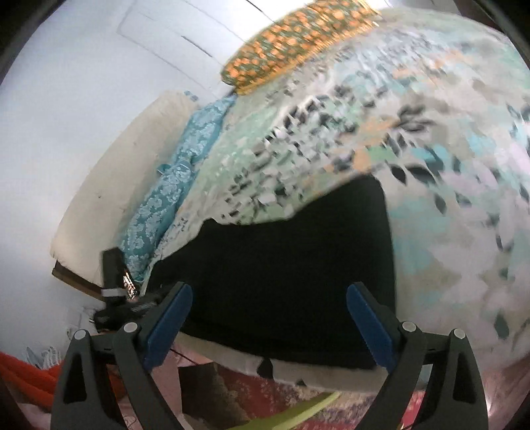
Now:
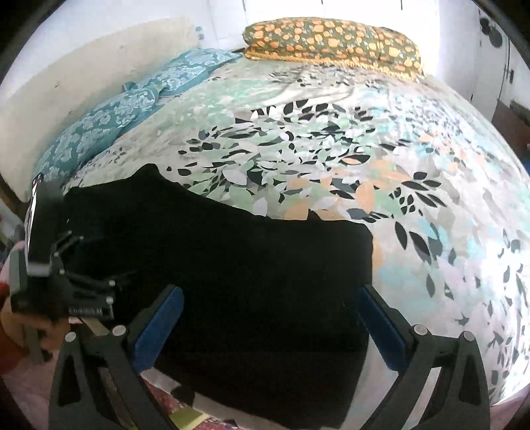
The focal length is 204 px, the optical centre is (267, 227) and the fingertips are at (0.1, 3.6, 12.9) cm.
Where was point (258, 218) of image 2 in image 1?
[289, 220]
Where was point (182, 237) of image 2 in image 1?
[243, 259]
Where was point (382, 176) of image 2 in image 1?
[371, 134]
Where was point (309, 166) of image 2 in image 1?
[315, 161]
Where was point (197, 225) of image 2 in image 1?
[250, 246]
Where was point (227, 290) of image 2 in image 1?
[278, 284]
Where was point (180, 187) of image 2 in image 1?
[233, 226]
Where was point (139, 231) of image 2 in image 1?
[214, 269]
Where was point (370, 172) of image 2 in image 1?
[361, 137]
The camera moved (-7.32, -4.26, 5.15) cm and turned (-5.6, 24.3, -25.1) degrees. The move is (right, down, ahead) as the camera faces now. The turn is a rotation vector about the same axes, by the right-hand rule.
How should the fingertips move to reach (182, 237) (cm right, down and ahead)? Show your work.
In image 1: (243, 259)
Lens distortion: too large to triangulate
Depth ≈ 21.9 cm
Right of the camera ≈ -9.7 cm
Down from the camera ≈ 1.2 cm
From the fingertips = (right, down, depth) - fingertips = (-9.7, 1.2, 21.9) - (0.1, 3.6, 12.9) = (-9.8, -2.4, 9.0) cm
Between the fingers? no
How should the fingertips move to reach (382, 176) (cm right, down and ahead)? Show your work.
In image 1: (371, 134)
Lens distortion: too large to triangulate
Depth ≈ 26.5 cm
Right of the camera ≈ 17.3 cm
Down from the camera ≈ -7.7 cm
From the fingertips = (right, down, depth) - fingertips = (17.3, -7.7, 26.5) - (0.1, 3.6, 12.9) = (17.2, -11.3, 13.6) cm
Between the fingers? no
